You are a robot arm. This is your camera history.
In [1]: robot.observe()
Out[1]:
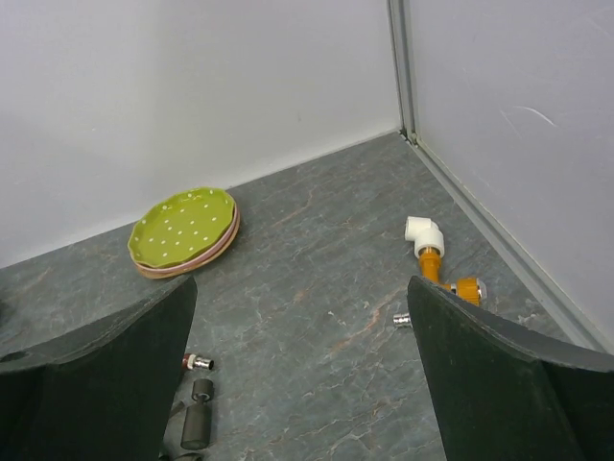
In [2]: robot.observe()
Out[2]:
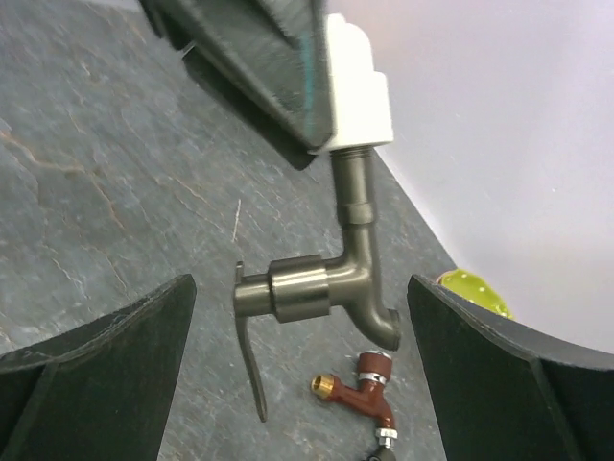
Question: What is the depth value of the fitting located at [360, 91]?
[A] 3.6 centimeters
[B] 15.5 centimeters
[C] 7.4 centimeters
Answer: [B]

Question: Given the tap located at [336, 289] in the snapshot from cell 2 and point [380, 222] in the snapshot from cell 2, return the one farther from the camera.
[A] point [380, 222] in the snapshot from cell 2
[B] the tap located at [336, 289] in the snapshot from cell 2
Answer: [A]

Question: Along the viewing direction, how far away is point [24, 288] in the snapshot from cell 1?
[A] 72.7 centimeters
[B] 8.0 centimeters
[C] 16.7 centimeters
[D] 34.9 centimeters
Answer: [A]

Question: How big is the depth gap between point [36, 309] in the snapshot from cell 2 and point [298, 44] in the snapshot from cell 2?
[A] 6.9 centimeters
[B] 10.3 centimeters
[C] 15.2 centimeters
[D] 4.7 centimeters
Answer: [C]

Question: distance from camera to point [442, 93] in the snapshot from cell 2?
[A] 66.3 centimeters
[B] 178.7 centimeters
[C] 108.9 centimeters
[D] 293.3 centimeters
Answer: [A]

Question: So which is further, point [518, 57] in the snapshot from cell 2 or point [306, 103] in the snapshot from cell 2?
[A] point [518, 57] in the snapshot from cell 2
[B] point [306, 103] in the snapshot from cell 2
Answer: [A]

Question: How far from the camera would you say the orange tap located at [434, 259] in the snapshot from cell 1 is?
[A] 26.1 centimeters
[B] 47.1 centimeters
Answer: [B]

